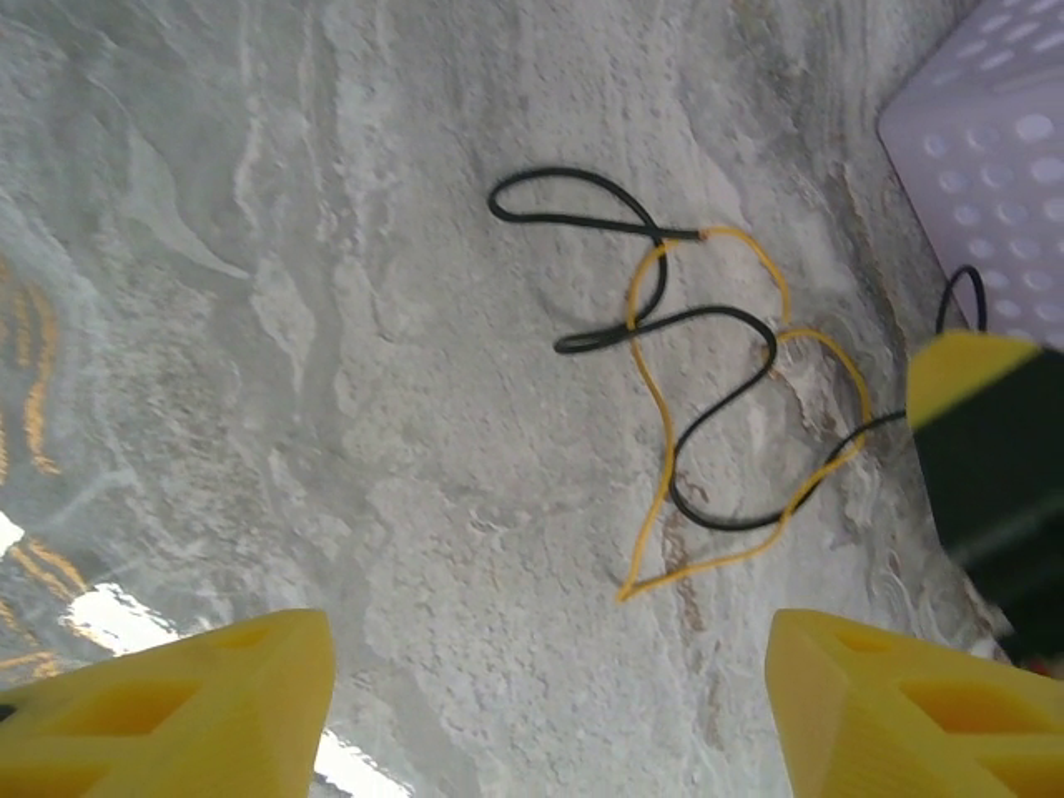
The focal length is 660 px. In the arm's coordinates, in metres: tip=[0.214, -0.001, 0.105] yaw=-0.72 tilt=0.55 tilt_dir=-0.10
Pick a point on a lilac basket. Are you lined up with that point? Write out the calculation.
Lilac basket: at (998, 133)
Going straight down, the gripper lands at: (392, 487)
Error right in the image ≈ 0.176 m
Error up in the image ≈ 0.100 m
Image right, in the arm's axes = (cos(yaw), sin(yaw)) = (cos(-0.72), sin(-0.72)) = (0.752, -0.659)
Image up, in the arm's axes = (-sin(yaw), cos(yaw)) = (0.659, 0.752)
Move = error right × image right + error up × image up = 0.176 × (0.752, -0.659) + 0.100 × (0.659, 0.752) = (0.198, -0.041) m
New position = tip + move = (0.214, -0.001) + (0.198, -0.041) = (0.412, -0.042) m
Distance to move = √(0.198² + (-0.041)²) = 0.202 m
Lined up (within 0.02 m)? 0.202 ≥ 0.02, so no
